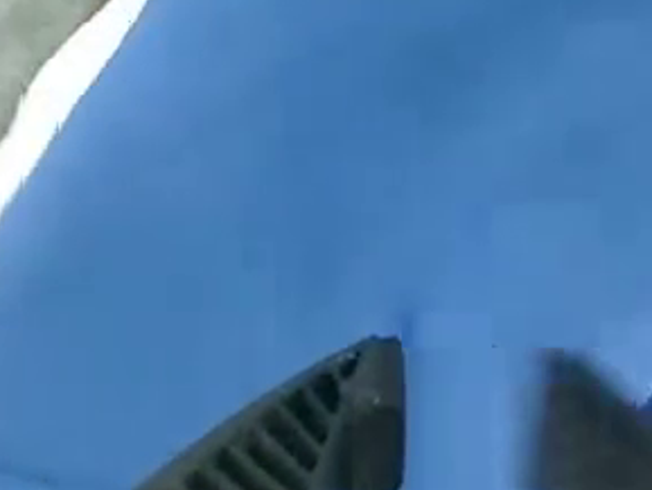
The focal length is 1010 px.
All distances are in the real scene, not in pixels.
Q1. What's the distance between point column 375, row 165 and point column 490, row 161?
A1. About 2.5cm.

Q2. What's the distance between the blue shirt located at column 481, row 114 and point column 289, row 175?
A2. About 4.3cm.

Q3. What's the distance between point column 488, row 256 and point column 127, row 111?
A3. About 7.9cm.

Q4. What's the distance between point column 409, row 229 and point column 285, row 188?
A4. About 2.7cm.

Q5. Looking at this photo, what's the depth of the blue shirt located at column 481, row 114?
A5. About 21.5cm.

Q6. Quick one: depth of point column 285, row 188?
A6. About 21.5cm.

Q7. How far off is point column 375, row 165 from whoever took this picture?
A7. About 21.6cm.

